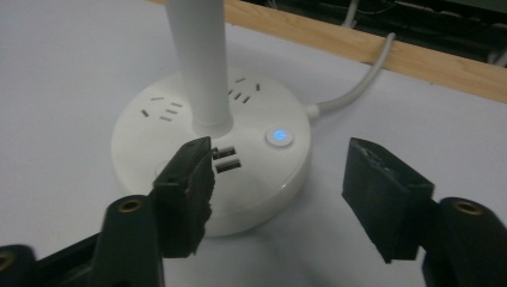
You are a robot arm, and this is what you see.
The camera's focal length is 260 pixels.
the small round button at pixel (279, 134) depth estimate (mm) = 148
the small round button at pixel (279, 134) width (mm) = 16
